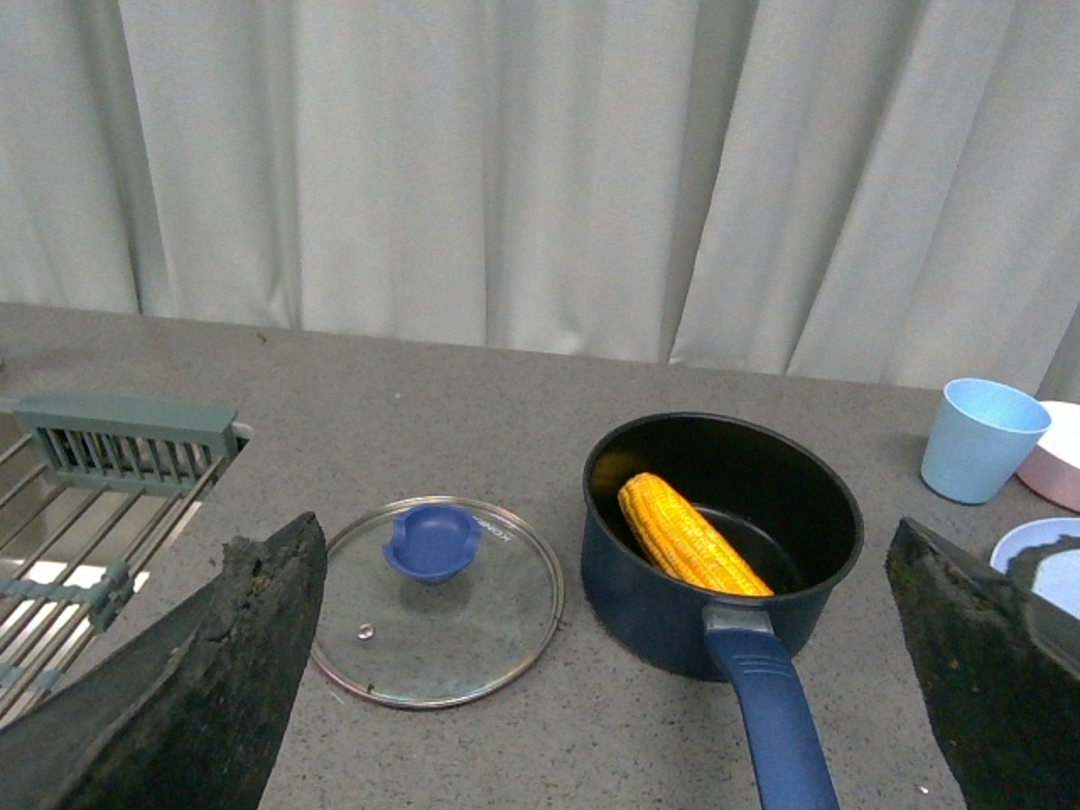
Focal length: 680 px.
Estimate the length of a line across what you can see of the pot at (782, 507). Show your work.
Physical size ≈ 13.2 cm
Edge pixels: (593, 608), (819, 613)
Size in the image = √((819 - 593)² + (613 - 608)²) = 226 px
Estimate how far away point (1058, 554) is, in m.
0.478
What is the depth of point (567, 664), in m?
0.403
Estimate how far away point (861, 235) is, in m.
0.609
